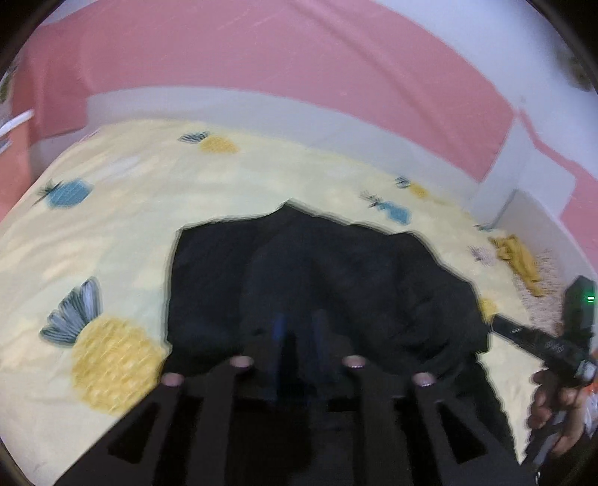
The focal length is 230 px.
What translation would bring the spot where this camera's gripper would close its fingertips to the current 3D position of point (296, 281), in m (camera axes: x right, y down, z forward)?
(0.001, -0.014, 0.069)

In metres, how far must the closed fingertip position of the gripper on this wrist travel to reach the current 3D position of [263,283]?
0.070

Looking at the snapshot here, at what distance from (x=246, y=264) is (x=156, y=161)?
1.367ft

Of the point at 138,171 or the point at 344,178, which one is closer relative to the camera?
the point at 138,171

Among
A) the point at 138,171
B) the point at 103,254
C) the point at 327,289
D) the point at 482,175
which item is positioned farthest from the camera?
the point at 482,175

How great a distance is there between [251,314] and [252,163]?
46.8cm

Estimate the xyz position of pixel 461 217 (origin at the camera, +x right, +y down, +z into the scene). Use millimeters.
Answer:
(743, -175, 825)

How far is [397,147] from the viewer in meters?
0.706

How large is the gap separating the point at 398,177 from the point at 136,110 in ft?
3.215

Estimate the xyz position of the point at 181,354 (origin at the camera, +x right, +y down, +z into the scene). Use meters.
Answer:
(-0.100, 0.086, 0.170)

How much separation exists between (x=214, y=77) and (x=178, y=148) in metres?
0.267

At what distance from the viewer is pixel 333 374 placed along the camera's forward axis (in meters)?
0.070

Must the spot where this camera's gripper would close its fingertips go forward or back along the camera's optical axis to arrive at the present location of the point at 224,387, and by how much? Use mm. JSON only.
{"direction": "back", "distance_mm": 71}

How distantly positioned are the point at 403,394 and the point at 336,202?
0.515m

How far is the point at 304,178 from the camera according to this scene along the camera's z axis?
0.570 metres

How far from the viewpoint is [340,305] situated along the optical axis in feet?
0.633

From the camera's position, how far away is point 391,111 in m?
0.610

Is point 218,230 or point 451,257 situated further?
point 451,257

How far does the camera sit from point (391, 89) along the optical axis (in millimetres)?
552

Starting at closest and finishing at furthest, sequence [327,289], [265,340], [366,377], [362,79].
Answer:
[366,377], [265,340], [327,289], [362,79]

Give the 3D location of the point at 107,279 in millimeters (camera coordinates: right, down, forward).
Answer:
(-236, 29, 217)

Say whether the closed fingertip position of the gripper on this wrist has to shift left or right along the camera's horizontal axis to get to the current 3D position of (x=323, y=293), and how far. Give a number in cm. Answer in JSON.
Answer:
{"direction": "right", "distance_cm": 2.5}

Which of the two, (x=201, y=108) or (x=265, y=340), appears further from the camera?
(x=201, y=108)

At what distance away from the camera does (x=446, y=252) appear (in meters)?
0.566

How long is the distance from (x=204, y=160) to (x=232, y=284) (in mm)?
414

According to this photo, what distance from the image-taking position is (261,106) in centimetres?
59.3

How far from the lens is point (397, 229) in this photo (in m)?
0.552
